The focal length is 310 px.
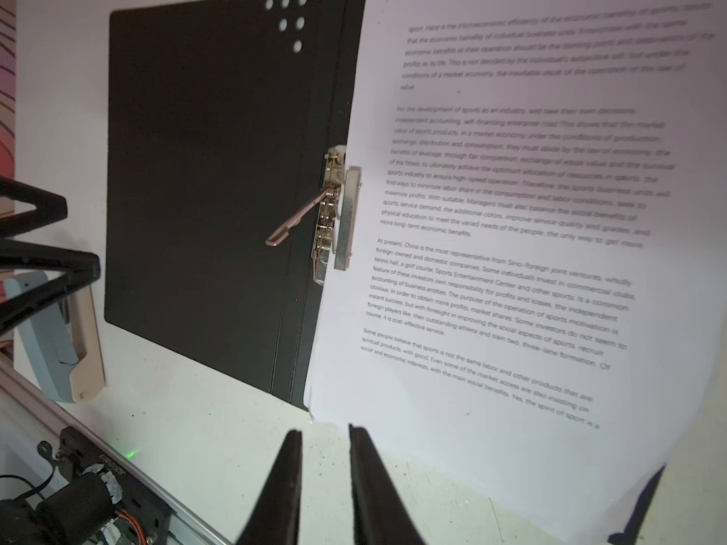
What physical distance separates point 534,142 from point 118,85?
1.231ft

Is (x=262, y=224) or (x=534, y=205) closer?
(x=534, y=205)

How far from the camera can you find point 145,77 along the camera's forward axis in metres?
0.27

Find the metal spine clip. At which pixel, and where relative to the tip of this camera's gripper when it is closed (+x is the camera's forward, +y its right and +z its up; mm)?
(335, 217), offset (138, -9, 89)

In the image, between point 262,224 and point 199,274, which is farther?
point 199,274

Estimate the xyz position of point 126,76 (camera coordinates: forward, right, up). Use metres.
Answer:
(0.275, -0.237, 0.185)

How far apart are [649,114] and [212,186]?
0.30 m

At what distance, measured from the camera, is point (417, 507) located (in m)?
0.24

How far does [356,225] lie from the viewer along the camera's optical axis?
0.749 feet

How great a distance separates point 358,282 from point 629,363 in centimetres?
16.4

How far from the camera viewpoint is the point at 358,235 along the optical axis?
0.23m

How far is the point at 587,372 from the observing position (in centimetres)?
20.1

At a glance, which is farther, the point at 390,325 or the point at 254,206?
the point at 254,206

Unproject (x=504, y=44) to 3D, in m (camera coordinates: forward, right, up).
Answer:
(0.193, 0.082, 0.127)

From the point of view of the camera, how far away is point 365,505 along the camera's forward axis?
0.07 metres

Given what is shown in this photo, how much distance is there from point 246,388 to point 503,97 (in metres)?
0.29

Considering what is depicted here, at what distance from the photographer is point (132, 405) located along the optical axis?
327 mm

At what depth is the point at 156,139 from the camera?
0.27 metres
